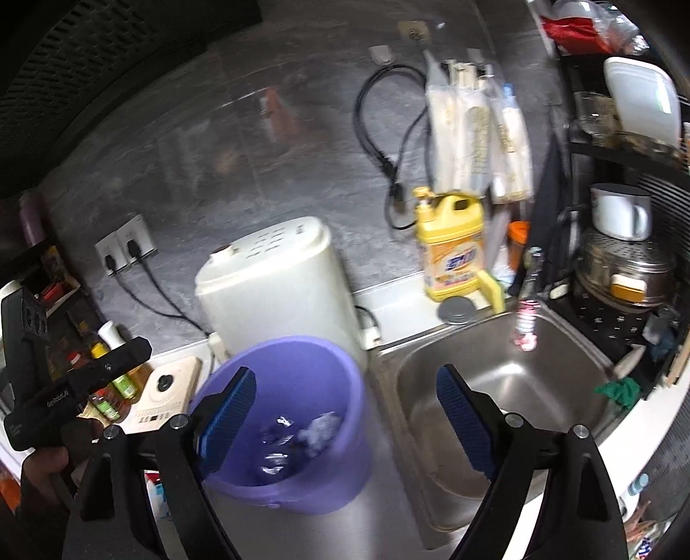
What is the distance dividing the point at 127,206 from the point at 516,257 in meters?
0.889

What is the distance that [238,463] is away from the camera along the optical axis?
255 millimetres

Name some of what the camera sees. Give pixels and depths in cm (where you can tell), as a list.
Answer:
- steel sink [496,387]: 49.9 cm
- yellow detergent bottle [453,246]: 48.1 cm
- dish rack [632,162]

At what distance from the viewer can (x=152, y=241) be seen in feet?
1.469

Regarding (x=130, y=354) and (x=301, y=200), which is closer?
(x=130, y=354)

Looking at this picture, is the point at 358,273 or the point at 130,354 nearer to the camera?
the point at 130,354

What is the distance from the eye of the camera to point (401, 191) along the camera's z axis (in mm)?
460

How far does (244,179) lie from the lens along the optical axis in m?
0.441

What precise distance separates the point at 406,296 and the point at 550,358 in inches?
14.10

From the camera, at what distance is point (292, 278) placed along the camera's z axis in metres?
0.302

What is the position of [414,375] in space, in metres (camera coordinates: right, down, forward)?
(0.127, 0.148, 0.459)

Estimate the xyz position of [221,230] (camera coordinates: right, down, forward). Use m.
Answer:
(-0.247, -0.129, 0.477)

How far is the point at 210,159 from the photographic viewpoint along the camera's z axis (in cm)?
40.6

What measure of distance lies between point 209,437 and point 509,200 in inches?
23.41

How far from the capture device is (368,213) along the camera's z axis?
51.3 centimetres

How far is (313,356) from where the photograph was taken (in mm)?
302

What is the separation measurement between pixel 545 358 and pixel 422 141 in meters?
0.514
